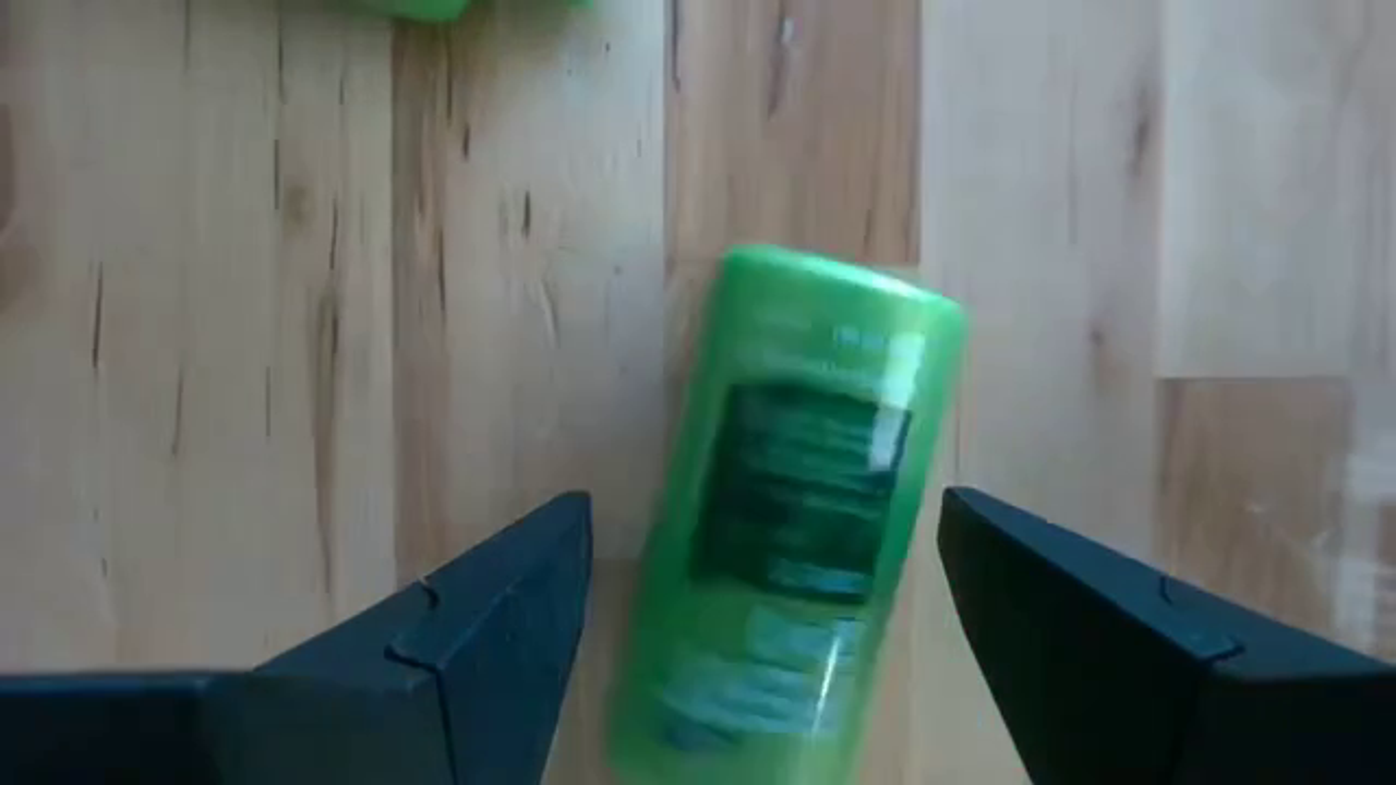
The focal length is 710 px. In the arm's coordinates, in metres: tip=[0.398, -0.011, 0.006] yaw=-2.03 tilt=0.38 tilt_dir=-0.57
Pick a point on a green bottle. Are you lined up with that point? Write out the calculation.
Green bottle: pixel (832, 347)
Going straight down, the gripper lands at: (780, 510)
Offset right in the image ≈ 0.005 m
Offset up in the image ≈ 0.024 m
Image right, in the arm's axes = (cos(yaw), sin(yaw)) = (cos(-2.03), sin(-2.03)) = (-0.443, -0.896)
Image up, in the arm's axes = (-sin(yaw), cos(yaw)) = (0.896, -0.443)
Move = offset right × image right + offset up × image up = 0.005 × (-0.443, -0.896) + 0.024 × (0.896, -0.443) = (0.019, -0.015) m
Goal = tip + move = (0.398, -0.011) + (0.019, -0.015) = (0.417, -0.026) m
Length of the move = √(0.019² + (-0.015)²) = 0.024 m
Lined up (within 0.02 m)? 0.024 ≥ 0.02, so no
